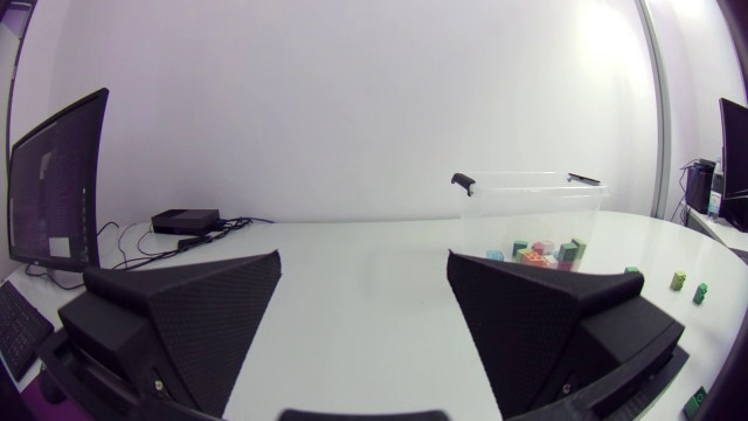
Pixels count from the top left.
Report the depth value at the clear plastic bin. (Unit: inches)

The camera sees the clear plastic bin at a depth of 13.8 in.

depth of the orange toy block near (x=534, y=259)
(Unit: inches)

The estimated depth of the orange toy block near (x=534, y=259) from the camera is 14.7 in.

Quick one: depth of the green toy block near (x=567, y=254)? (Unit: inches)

The range from the camera to the green toy block near (x=567, y=254) is 14.3 in.

